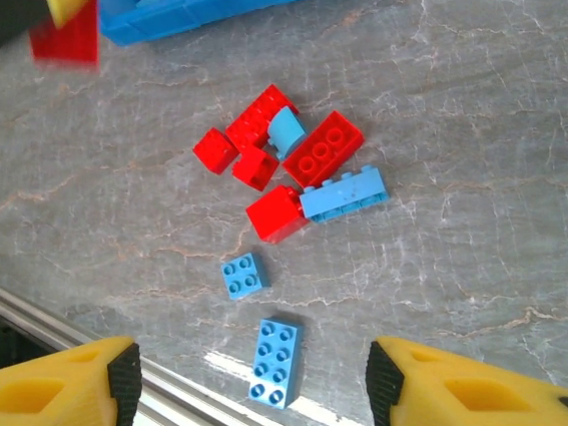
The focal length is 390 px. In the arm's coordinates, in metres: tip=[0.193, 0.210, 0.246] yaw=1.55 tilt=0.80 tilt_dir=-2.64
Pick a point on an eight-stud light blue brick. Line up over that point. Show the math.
Eight-stud light blue brick: pixel (274, 362)
Going straight down, the gripper lands at: (392, 311)
Offset right in the image ≈ -0.088 m
Offset up in the image ≈ -0.040 m
Image right, in the arm's axes = (cos(yaw), sin(yaw)) = (cos(1.55), sin(1.55)) = (0.021, 1.000)
Image up, in the arm's axes = (-sin(yaw), cos(yaw)) = (-1.000, 0.021)
Move = offset right * image right + offset up * image up = -0.088 * (0.021, 1.000) + (-0.040) * (-1.000, 0.021) = (0.038, -0.089) m
Goal = tip + move = (0.193, 0.210) + (0.038, -0.089) = (0.231, 0.121) m
Length of the move = sqrt(0.038^2 + (-0.089)^2) = 0.097 m
Lined up before moving (within 0.02 m)? 0.097 >= 0.02, so no
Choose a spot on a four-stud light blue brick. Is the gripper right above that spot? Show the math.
Four-stud light blue brick: pixel (242, 276)
Going straight down, the gripper lands at: (392, 311)
Offset right in the image ≈ -0.117 m
Offset up in the image ≈ 0.029 m
Image right, in the arm's axes = (cos(yaw), sin(yaw)) = (cos(1.55), sin(1.55)) = (0.021, 1.000)
Image up, in the arm's axes = (-sin(yaw), cos(yaw)) = (-1.000, 0.021)
Move = offset right * image right + offset up * image up = -0.117 * (0.021, 1.000) + 0.029 * (-1.000, 0.021) = (-0.031, -0.116) m
Goal = tip + move = (0.193, 0.210) + (-0.031, -0.116) = (0.162, 0.094) m
Length of the move = sqrt((-0.031)^2 + (-0.116)^2) = 0.120 m
Lined up (within 0.02 m)? 0.120 >= 0.02, so no
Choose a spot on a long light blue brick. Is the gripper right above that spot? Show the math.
Long light blue brick: pixel (345, 192)
Going straight down, the gripper lands at: (392, 311)
Offset right in the image ≈ -0.023 m
Offset up in the image ≈ 0.089 m
Image right, in the arm's axes = (cos(yaw), sin(yaw)) = (cos(1.55), sin(1.55)) = (0.021, 1.000)
Image up, in the arm's axes = (-sin(yaw), cos(yaw)) = (-1.000, 0.021)
Move = offset right * image right + offset up * image up = -0.023 * (0.021, 1.000) + 0.089 * (-1.000, 0.021) = (-0.089, -0.021) m
Goal = tip + move = (0.193, 0.210) + (-0.089, -0.021) = (0.104, 0.189) m
Length of the move = sqrt((-0.089)^2 + (-0.021)^2) = 0.091 m
Lined up (within 0.02 m)? 0.091 >= 0.02, so no
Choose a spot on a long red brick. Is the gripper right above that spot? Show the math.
Long red brick: pixel (325, 147)
Going straight down, the gripper lands at: (392, 311)
Offset right in the image ≈ -0.041 m
Offset up in the image ≈ 0.132 m
Image right, in the arm's axes = (cos(yaw), sin(yaw)) = (cos(1.55), sin(1.55)) = (0.021, 1.000)
Image up, in the arm's axes = (-sin(yaw), cos(yaw)) = (-1.000, 0.021)
Move = offset right * image right + offset up * image up = -0.041 * (0.021, 1.000) + 0.132 * (-1.000, 0.021) = (-0.133, -0.038) m
Goal = tip + move = (0.193, 0.210) + (-0.133, -0.038) = (0.060, 0.172) m
Length of the move = sqrt((-0.133)^2 + (-0.038)^2) = 0.138 m
Lined up (within 0.02 m)? 0.138 >= 0.02, so no
